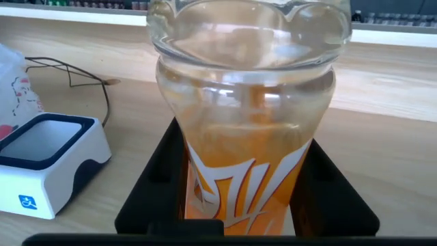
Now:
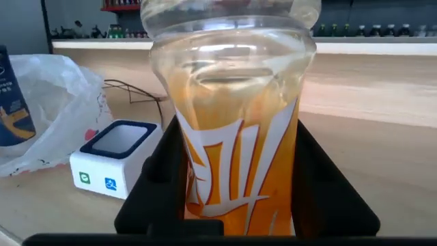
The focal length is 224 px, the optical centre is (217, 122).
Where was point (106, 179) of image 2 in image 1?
[21, 196]
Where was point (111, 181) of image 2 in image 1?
[28, 199]
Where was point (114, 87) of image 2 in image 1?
[49, 66]
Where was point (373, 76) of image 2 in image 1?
[336, 64]
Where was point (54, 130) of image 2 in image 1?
out of view
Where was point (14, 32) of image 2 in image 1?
out of view
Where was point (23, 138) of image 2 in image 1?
out of view
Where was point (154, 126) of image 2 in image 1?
[91, 121]
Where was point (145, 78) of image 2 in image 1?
[89, 57]
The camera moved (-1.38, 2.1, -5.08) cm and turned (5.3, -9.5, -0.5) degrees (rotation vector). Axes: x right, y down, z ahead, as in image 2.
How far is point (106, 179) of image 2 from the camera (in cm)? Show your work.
Match in image 1: (21, 196)
Lens distortion: small
Without the rotation = (21, 196) rotated by (-5.3, 9.5, 0.5) degrees = (73, 208)
Shift in x = 73 − 106 = -33 px
Pixels from centre = 73 − 217 = -144 px
Depth = (focal length × move right − pixels from centre × move ahead) / shift = (224 × (-1.38) − (-144) × (-5.08)) / (-33) = (-309.12 − 731.52) / (-33) = -1040.64 / (-33) = 31.5 cm
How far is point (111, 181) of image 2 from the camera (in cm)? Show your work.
Match in image 1: (28, 199)
Lens distortion: small
Without the rotation = (28, 199) rotated by (-5.3, 9.5, 0.5) degrees = (79, 211)
Shift in x = 79 − 111 = -32 px
Pixels from centre = 79 − 217 = -138 px
Depth = (focal length × move right − pixels from centre × move ahead) / shift = (224 × (-1.38) − (-138) × (-5.08)) / (-32) = (-309.12 − 701.04) / (-32) = -1010.16 / (-32) = 31.6 cm
